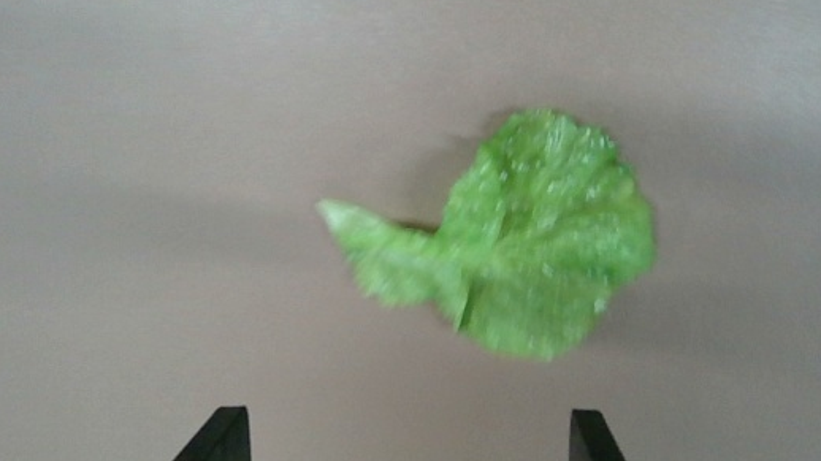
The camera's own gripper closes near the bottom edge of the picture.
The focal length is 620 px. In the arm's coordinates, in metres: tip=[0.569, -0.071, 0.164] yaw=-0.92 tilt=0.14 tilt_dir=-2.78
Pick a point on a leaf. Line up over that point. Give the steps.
Leaf: at (546, 230)
Spot straight below the gripper: (439, 269)
Error right in the image ≈ 0.055 m
Error up in the image ≈ 0.021 m
Image right, in the arm's axes = (cos(yaw), sin(yaw)) = (cos(-0.92), sin(-0.92)) = (0.606, -0.796)
Image up, in the arm's axes = (-sin(yaw), cos(yaw)) = (0.796, 0.606)
Move = error right × image right + error up × image up = 0.055 × (0.606, -0.796) + 0.021 × (0.796, 0.606) = (0.050, -0.031) m
New position = tip + move = (0.569, -0.071) + (0.050, -0.031) = (0.619, -0.102) m
Length of the move = √(0.050² + (-0.031)²) = 0.059 m
Lined up before moving (within 0.02 m)? 0.059 ≥ 0.02, so no
